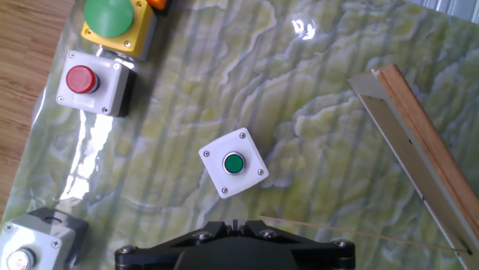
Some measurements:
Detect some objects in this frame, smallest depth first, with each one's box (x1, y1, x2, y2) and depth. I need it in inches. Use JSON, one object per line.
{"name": "wooden metal strip", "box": [349, 64, 479, 269], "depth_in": 10.5}
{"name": "white red button box", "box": [56, 51, 135, 117], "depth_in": 16.2}

